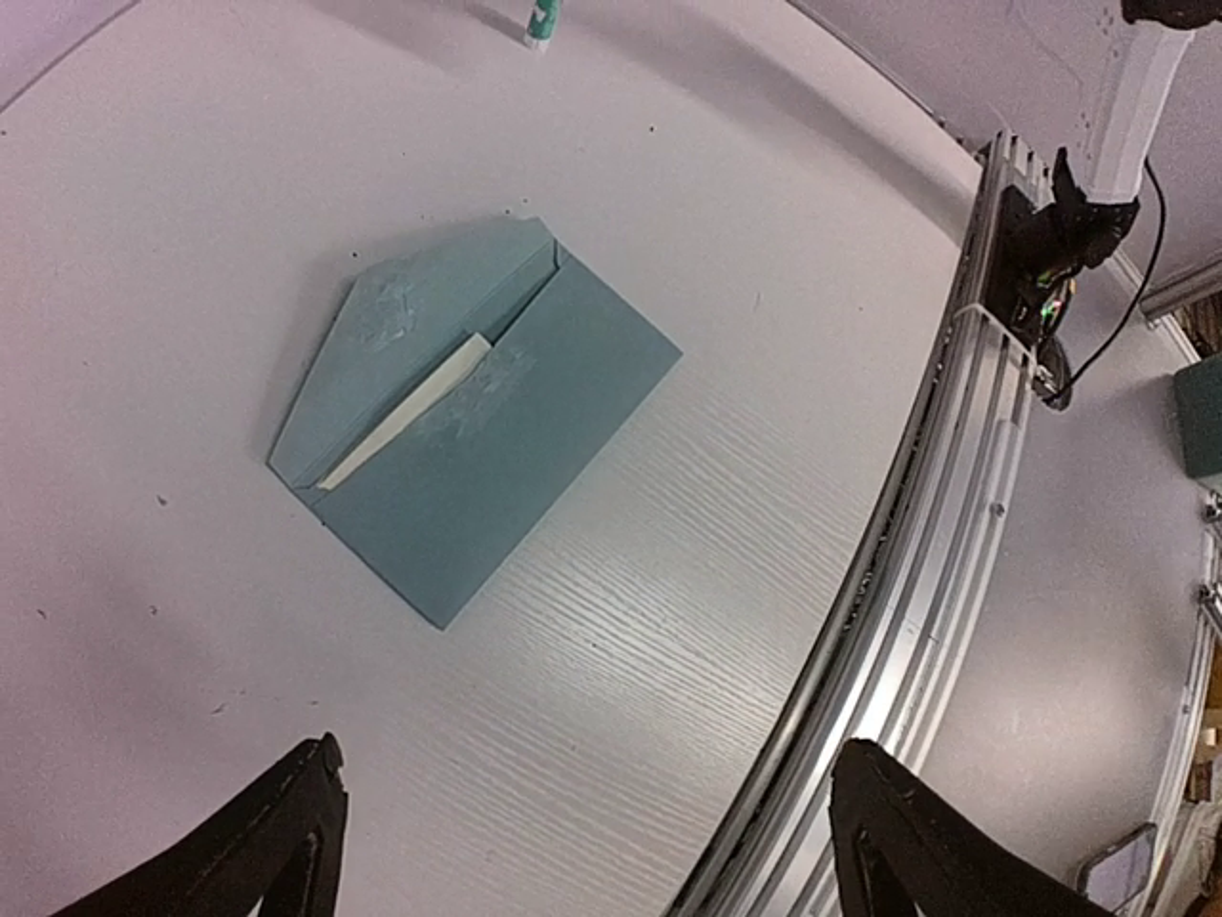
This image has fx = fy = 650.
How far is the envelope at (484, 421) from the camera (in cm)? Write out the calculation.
Real size ≈ 16.7 cm
Endpoints: (347, 298), (561, 491)
Size in pixels = √((561 − 347)² + (491 − 298)²) = 288 px
Distance from the camera = focal length × real size / size in pixels = 650 × 16.7 / 288 = 37.7 cm
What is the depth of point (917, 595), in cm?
40.4
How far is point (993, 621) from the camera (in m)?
0.422
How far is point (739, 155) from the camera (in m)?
0.469
